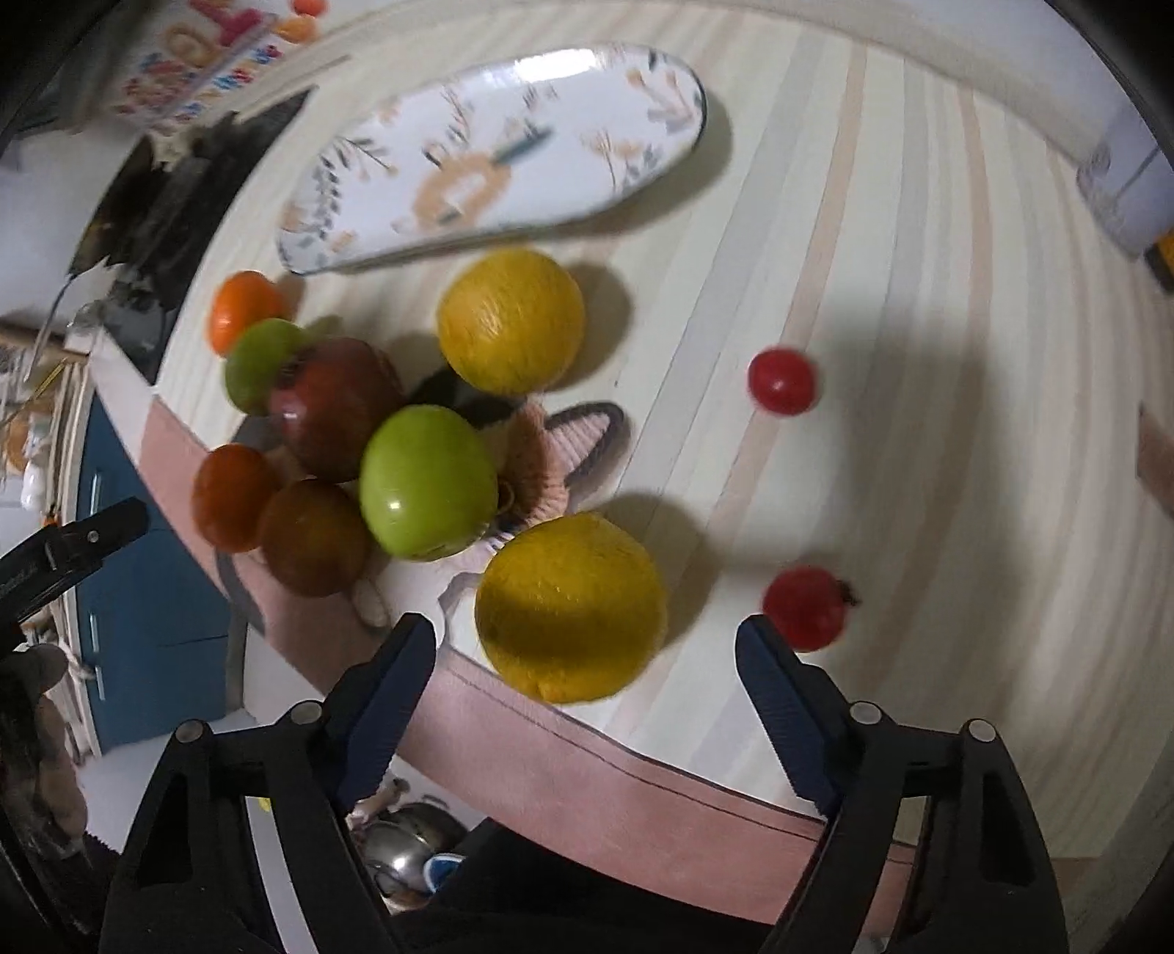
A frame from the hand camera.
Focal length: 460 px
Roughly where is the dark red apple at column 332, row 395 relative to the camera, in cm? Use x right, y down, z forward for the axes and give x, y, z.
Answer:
(-10.0, -4.1, 15.8)
